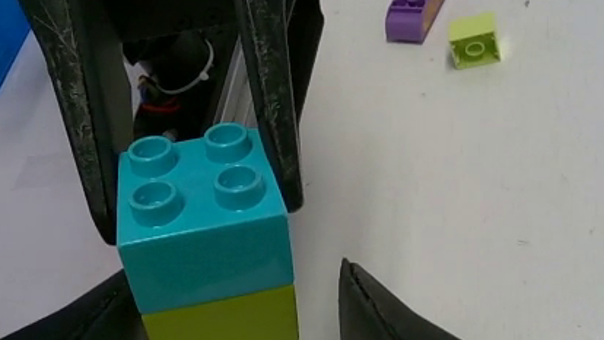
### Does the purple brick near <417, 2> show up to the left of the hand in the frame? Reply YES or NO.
NO

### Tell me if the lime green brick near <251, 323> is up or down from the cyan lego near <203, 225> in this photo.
down

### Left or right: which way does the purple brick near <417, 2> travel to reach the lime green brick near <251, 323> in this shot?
left

